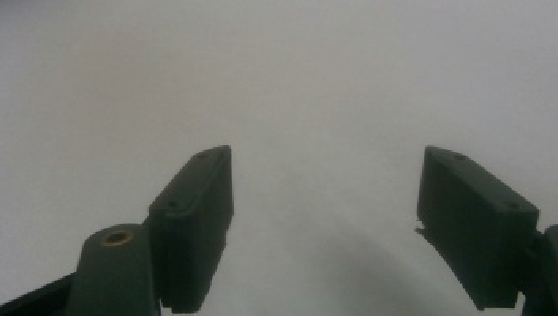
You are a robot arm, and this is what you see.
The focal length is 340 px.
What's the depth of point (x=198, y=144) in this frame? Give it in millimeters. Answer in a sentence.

In this image, the depth of point (x=198, y=144) is roughly 199 mm.

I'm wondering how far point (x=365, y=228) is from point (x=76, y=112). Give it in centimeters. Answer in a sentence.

Taking depth into account, point (x=76, y=112) and point (x=365, y=228) are 19.7 cm apart.

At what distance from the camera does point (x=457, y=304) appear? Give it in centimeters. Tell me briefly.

Looking through the camera, point (x=457, y=304) is about 13.2 cm away.

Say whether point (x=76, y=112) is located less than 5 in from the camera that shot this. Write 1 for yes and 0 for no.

0

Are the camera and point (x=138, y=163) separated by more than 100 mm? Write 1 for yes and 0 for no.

1

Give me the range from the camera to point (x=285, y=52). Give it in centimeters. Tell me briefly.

From the lens, point (x=285, y=52) is about 23.5 cm away.

